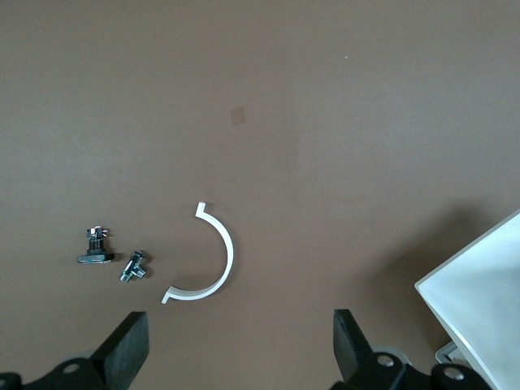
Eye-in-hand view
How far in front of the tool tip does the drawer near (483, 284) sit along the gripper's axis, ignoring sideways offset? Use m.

0.256 m

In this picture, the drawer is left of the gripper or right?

right

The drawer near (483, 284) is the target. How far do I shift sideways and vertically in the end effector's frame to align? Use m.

right 0.312 m, down 0.078 m

